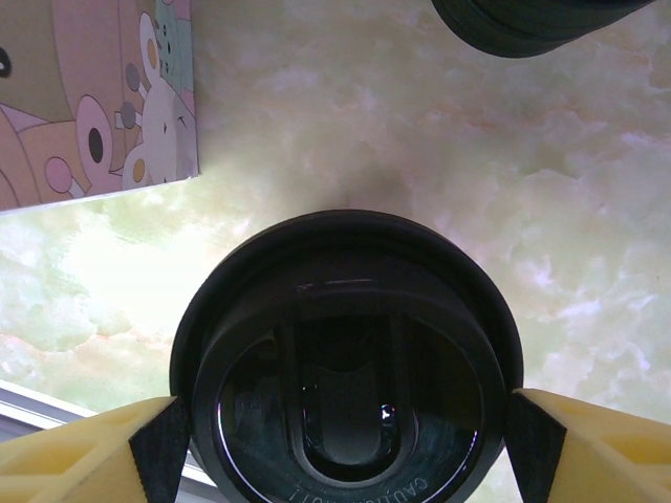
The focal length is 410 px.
Operator: distance camera the lidded coffee cup at 346,378
[centimeters] Return JSON.
Robot: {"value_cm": 9.3}
Operator: What's the camera depth reading for pixel 502,17? [centimeters] Return JSON.
Robot: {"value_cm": 14.7}
Operator: How far is the table at 419,137 from pixel 154,50? [centimeters] Return JSON.
Robot: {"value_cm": 11.8}
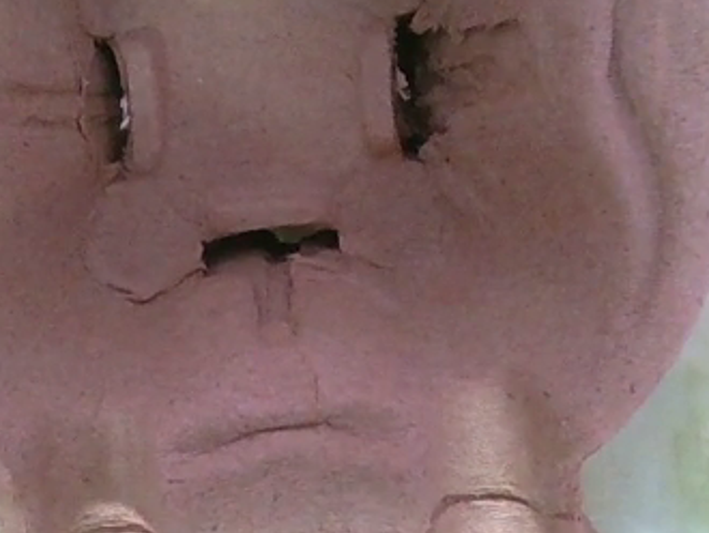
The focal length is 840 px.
Operator: distance camera the pulp carrier at 248,142
[centimeters] Return JSON.
Robot: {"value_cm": 13.0}
Operator: What's the camera depth reading for pixel 630,108? [centimeters] Return JSON.
Robot: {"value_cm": 10.0}
Operator: How far is the pulp carrier at 248,142 from pixel 314,480? [centimeters] Return JSON.
Robot: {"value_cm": 5.7}
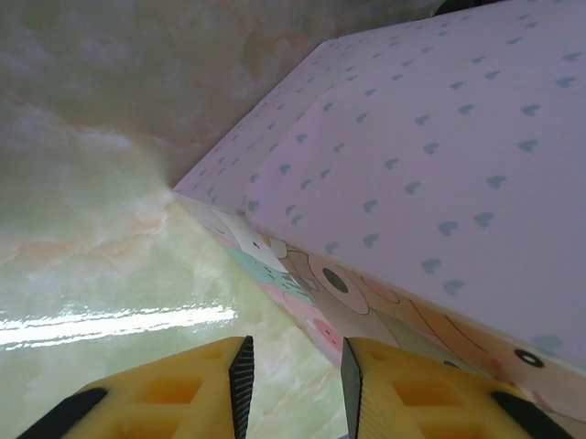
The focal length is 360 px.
Operator: distance camera pixel 309,379
[centimeters] Return JSON.
Robot: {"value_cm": 23.9}
Operator: What's the camera depth reading for pixel 464,48? [centimeters] Return JSON.
Robot: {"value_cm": 10.3}
Operator: How far is the green marbled table at 92,257 from pixel 309,379? [centimeters] Return JSON.
Robot: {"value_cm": 16.2}
